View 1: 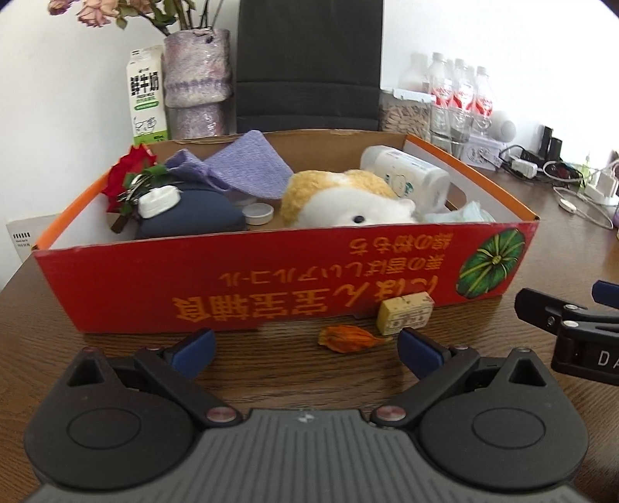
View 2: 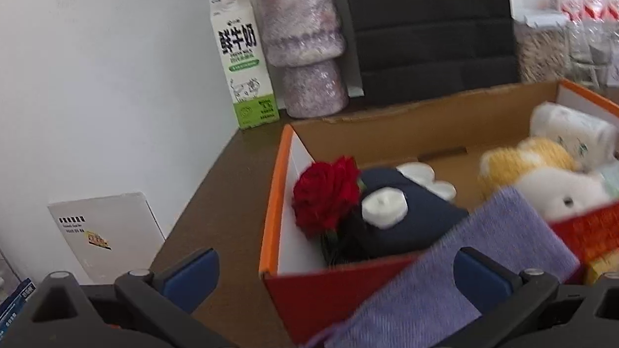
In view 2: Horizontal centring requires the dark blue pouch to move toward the left.
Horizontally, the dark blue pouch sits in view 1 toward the left.
